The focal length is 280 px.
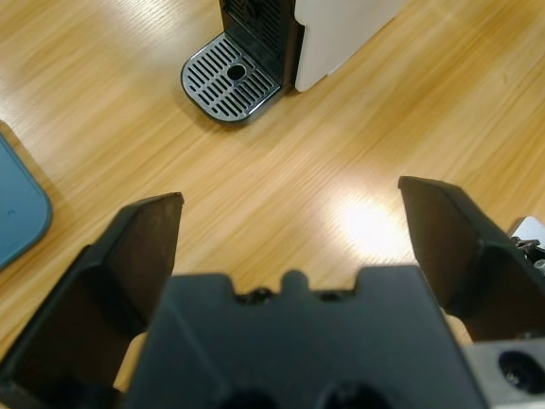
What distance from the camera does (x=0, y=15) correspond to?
0.32 meters

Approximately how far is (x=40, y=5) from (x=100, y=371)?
421 mm

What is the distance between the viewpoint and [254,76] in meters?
0.29

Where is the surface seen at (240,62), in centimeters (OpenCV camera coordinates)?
(-3.2, -14.4, 29.4)

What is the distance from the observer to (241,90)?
0.956 ft

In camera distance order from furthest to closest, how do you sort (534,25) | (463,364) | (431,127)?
(534,25) → (431,127) → (463,364)

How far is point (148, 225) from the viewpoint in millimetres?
96

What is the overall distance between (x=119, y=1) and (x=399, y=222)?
0.40 meters

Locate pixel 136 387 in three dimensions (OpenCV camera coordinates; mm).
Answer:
(-21, 29, 44)

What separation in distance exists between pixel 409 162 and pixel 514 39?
241mm

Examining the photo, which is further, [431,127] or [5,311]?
[431,127]

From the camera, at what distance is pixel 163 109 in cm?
30.6

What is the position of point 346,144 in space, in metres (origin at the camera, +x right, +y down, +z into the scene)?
(0.083, -0.067, 0.311)

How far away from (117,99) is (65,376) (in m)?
0.30

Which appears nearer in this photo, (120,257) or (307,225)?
(120,257)

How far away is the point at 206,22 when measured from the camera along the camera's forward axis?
32.9cm

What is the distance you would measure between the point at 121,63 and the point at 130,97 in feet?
0.14

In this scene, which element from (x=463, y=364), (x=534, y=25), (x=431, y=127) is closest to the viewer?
(x=463, y=364)

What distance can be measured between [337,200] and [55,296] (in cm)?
26.2

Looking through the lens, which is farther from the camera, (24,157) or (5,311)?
(24,157)

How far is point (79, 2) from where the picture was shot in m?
0.33

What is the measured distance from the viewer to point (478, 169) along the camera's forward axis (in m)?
0.31

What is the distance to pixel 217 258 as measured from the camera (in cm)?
27.9
